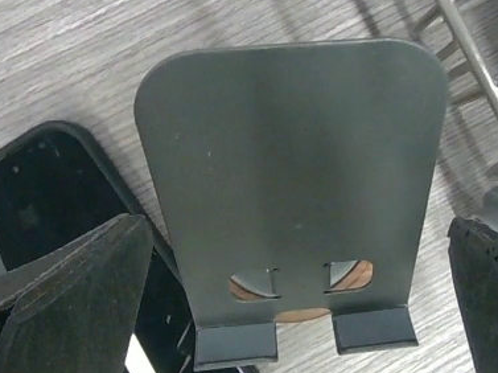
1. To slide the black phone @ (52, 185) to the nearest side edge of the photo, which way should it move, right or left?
Left
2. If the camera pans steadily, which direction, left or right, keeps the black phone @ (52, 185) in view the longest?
Left
